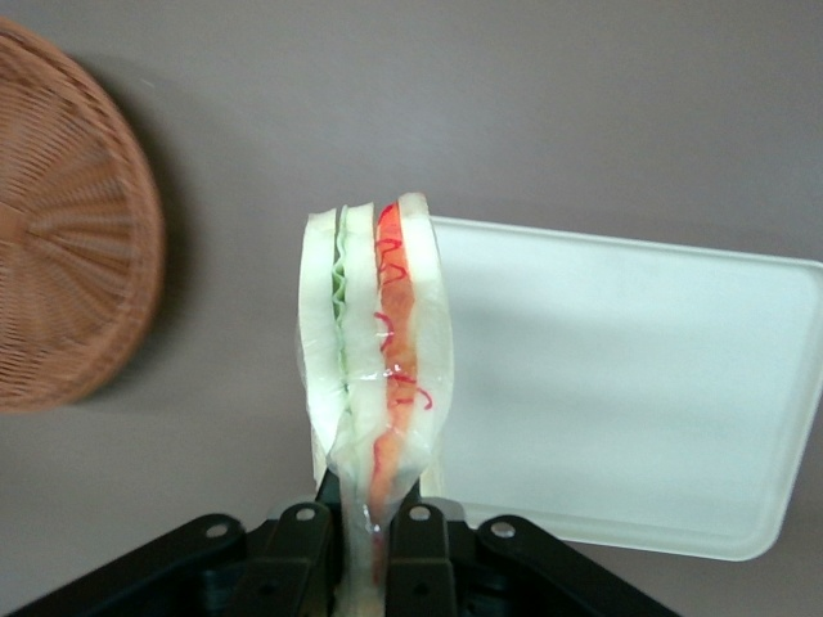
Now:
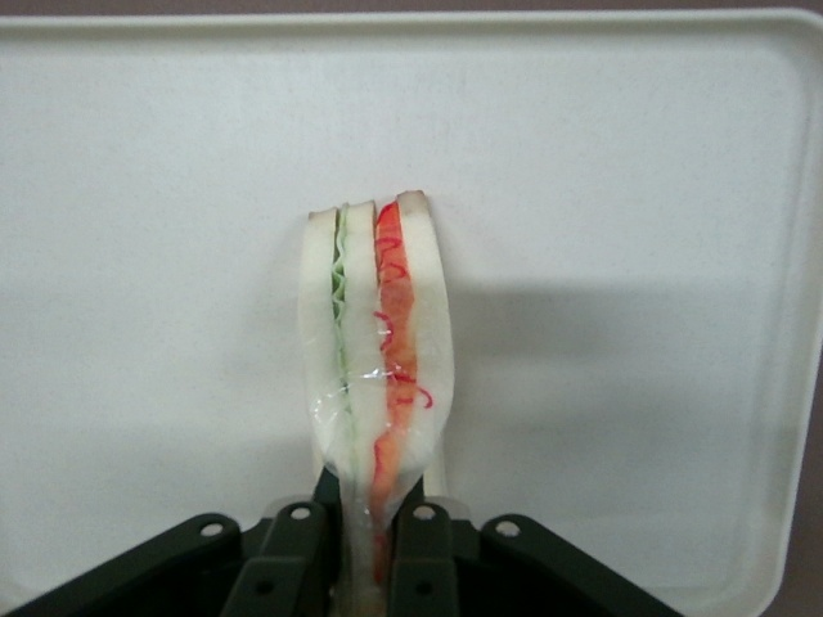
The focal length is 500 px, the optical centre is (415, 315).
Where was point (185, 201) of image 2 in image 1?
[515, 305]
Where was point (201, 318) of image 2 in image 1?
[507, 362]
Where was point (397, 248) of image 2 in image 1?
moved
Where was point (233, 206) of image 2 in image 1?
[537, 311]
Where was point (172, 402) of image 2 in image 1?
[481, 402]
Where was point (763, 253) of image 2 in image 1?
[796, 368]
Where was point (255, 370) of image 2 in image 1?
[528, 391]
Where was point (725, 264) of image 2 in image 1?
[776, 370]
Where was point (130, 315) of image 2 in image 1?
[472, 356]
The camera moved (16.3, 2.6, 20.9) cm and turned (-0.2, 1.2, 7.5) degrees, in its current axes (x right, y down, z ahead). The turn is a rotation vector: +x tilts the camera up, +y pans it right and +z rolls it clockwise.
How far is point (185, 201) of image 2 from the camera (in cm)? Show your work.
Match in image 1: (515, 305)
Lens distortion: small
Without the rotation = (515, 305) rotated by (0.2, -1.2, -7.5) degrees = (502, 291)
Disparity in x = 502 - 185 = 317 px
Pixels from centre = 502 - 415 = 87 px
Depth = (focal length · move right - pixels from centre · move ahead) / disparity = (500 · 16.3 - 87 · 20.9) / 317 = (8150 - 1818.3) / 317 = 6331.7 / 317 = 20.0 cm
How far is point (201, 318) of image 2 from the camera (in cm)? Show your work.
Match in image 1: (507, 362)
Lens distortion: small
Without the rotation = (507, 362) rotated by (0.2, -1.2, -7.5) degrees = (501, 348)
Disparity in x = 501 - 201 = 300 px
Pixels from centre = 501 - 415 = 86 px
Depth = (focal length · move right - pixels from centre · move ahead) / disparity = (500 · 16.3 - 86 · 20.9) / 300 = (8150 - 1797.4) / 300 = 6352.6 / 300 = 21.2 cm
